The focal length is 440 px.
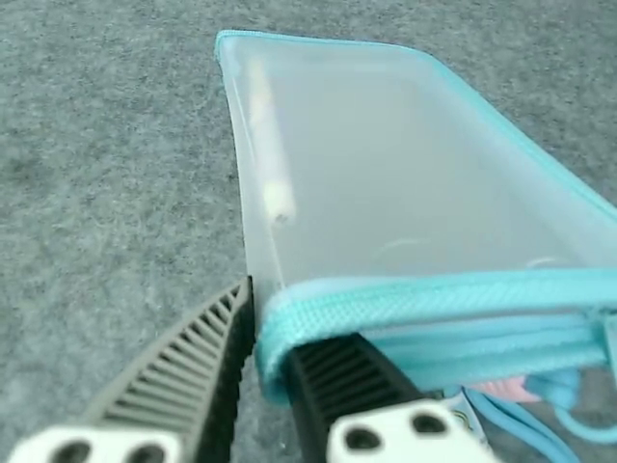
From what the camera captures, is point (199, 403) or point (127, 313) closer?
point (199, 403)

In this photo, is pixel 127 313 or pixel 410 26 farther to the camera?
pixel 410 26

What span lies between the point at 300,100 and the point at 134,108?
0.278 ft

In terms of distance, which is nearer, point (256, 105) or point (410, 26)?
point (256, 105)

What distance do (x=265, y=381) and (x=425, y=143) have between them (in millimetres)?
151

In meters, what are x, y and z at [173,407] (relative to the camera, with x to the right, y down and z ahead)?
(-0.024, 0.033, 0.081)

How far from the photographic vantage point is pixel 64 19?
0.244 meters

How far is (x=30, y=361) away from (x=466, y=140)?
0.213 meters

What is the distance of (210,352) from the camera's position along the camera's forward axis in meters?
0.096

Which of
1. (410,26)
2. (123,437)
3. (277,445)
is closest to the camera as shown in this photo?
(123,437)

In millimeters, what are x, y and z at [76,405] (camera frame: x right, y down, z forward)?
(-81, 63, 158)

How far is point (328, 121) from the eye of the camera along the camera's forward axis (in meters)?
0.217

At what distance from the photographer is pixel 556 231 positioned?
0.188 metres

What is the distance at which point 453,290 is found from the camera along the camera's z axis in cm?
10.8

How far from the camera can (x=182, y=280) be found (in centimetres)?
18.4

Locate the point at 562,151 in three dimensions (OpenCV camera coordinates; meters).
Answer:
(0.162, -0.048, 0.273)

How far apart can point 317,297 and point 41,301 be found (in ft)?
0.418

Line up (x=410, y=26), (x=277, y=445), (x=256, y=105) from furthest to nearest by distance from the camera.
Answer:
1. (x=410, y=26)
2. (x=256, y=105)
3. (x=277, y=445)

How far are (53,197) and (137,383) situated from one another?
0.138 metres

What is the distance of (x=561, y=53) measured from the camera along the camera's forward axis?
31.3 centimetres

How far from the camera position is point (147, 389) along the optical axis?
8.5 cm

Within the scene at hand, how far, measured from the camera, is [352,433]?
7.2 cm

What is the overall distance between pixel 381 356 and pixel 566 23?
0.351 metres
